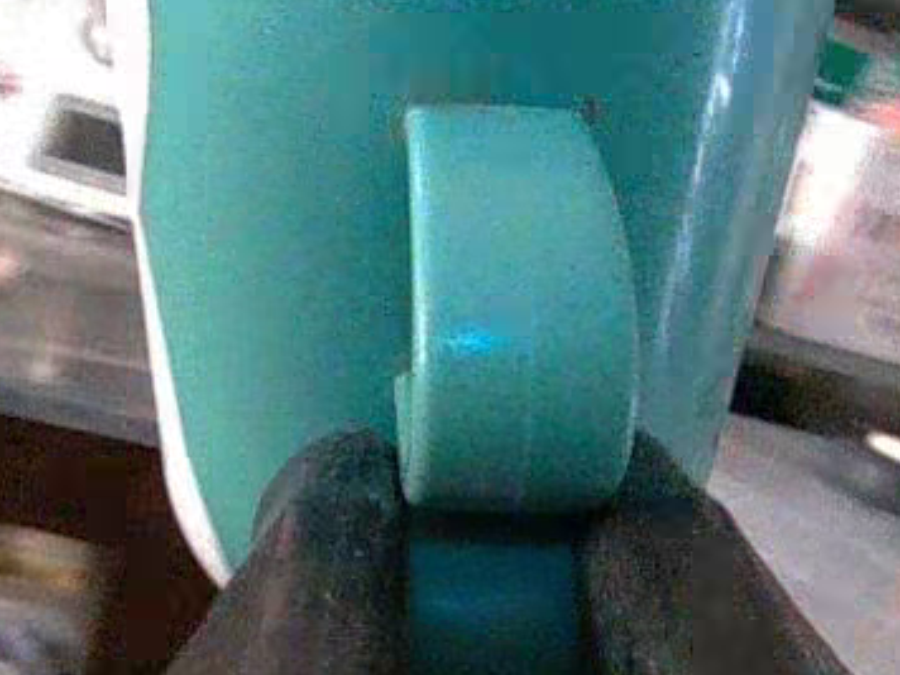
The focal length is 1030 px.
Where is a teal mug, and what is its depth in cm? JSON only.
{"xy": [446, 190], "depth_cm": 7.7}
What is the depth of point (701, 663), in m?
0.063
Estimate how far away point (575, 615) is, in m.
0.076
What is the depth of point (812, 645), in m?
0.065
